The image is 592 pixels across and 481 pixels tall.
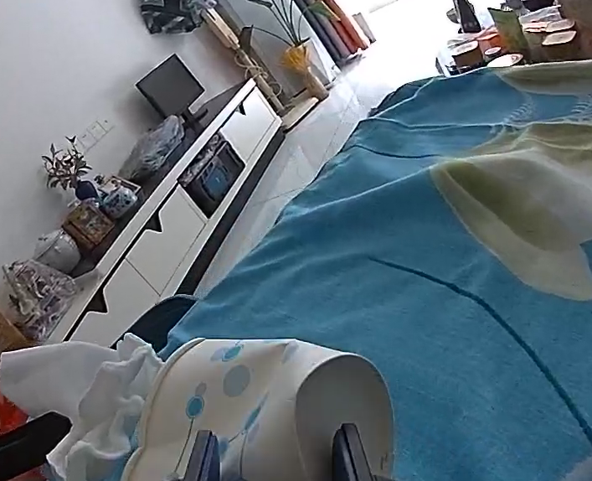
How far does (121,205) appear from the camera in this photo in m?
2.054

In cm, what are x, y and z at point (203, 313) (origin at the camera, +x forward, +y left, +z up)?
(32.4, 5.9, -4.6)

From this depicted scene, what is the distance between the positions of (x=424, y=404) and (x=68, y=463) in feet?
0.436

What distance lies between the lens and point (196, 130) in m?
2.546

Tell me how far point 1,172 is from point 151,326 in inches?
69.64

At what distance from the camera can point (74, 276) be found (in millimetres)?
1824

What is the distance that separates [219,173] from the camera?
2.391 m

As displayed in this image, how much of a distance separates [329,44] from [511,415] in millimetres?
3642

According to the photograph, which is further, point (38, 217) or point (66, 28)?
point (66, 28)

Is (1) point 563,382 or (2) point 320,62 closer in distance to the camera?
(1) point 563,382

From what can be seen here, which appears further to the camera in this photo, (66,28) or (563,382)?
(66,28)

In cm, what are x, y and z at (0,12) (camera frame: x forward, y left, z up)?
(199.1, 136.7, 114.3)

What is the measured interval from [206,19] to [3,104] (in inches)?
56.74

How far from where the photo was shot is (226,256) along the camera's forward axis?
2194mm

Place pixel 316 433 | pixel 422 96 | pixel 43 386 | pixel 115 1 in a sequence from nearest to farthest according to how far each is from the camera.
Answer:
pixel 316 433 < pixel 43 386 < pixel 422 96 < pixel 115 1

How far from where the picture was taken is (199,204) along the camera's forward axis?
88.30 inches

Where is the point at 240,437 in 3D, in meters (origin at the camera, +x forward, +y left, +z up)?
(0.115, 0.013, -0.046)

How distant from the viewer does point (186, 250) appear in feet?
6.927

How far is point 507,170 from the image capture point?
24.0cm

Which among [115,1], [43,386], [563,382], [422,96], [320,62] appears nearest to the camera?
[563,382]

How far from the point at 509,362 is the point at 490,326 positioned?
2.1 centimetres

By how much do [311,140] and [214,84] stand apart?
0.820 meters

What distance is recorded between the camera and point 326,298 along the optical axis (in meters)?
0.268
